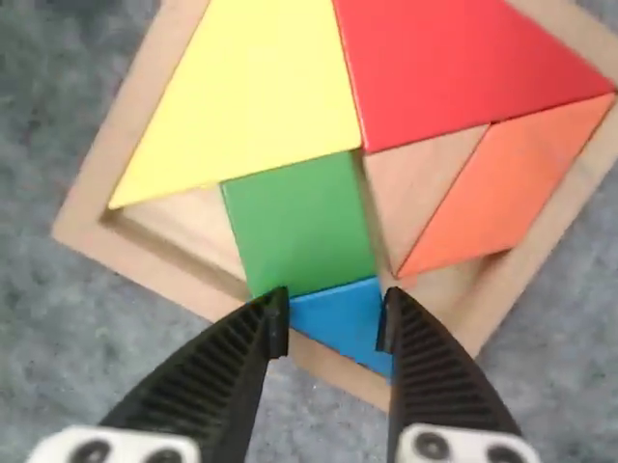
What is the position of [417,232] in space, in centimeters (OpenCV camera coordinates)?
(2.8, 0.0, 12.5)

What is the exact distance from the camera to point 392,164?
4.73 inches

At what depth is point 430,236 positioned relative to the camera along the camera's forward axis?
4.90 inches

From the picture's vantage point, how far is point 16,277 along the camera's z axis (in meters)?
0.124

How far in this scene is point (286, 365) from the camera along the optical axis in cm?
13.3

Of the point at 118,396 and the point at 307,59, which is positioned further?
the point at 118,396

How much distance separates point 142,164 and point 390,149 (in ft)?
0.219

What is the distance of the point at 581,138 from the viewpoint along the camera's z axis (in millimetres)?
122

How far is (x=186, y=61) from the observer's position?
11.1 cm

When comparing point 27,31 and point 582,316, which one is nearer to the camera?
point 27,31

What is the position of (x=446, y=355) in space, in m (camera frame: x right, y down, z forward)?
(0.028, 0.027, 0.097)

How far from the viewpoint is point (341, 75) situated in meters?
0.114

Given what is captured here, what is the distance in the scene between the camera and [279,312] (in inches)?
4.35

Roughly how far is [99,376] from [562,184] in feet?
0.480

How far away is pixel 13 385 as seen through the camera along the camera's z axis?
0.426ft

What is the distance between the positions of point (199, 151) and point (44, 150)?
0.043 m

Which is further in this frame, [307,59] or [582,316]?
[582,316]

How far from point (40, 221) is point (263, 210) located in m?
0.063

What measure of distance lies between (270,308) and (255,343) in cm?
1.2

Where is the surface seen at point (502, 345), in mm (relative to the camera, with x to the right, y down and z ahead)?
(58, 36, 137)

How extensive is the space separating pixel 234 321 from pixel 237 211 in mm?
30
